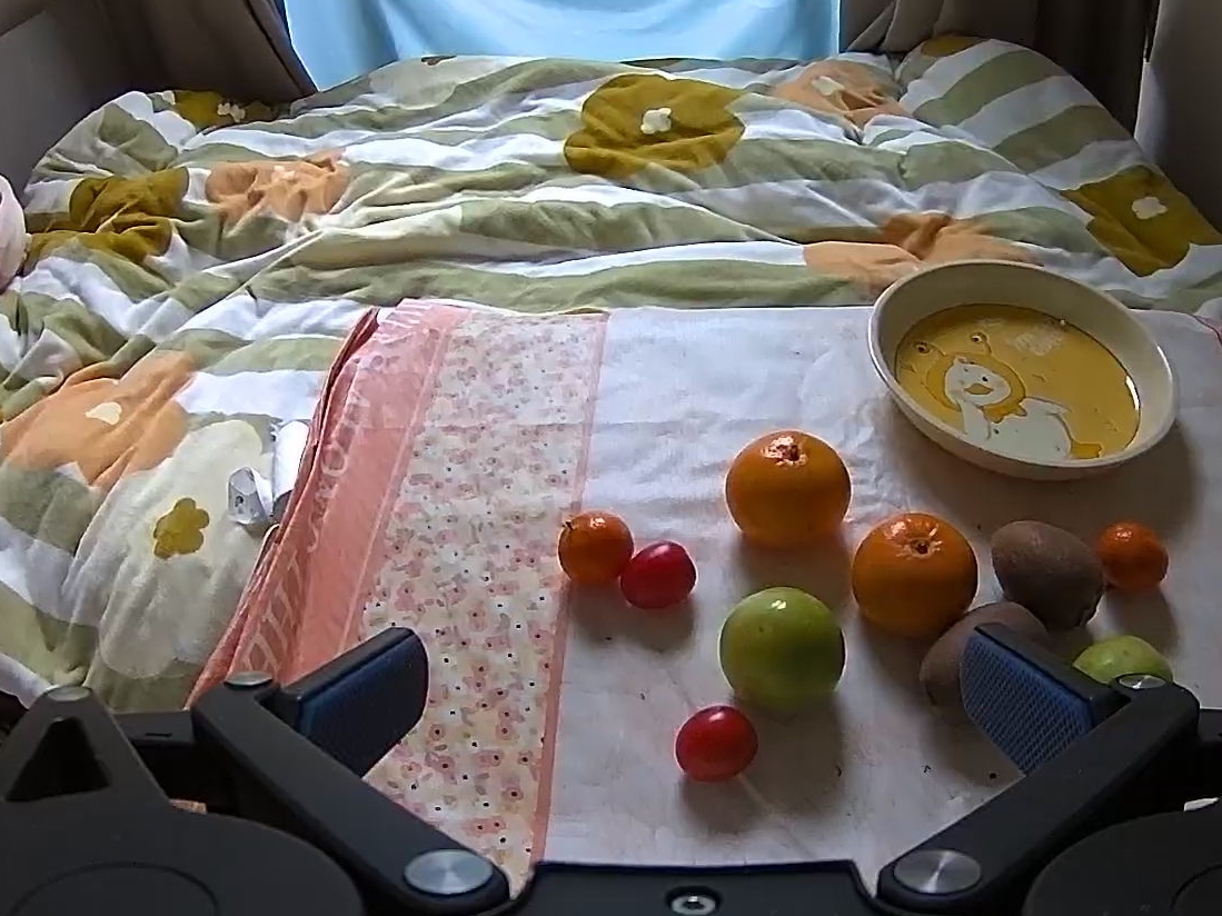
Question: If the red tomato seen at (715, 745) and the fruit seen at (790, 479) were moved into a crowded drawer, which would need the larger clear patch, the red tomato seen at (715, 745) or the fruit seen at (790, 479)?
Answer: the fruit

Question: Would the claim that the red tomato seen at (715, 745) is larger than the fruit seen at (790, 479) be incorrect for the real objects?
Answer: yes

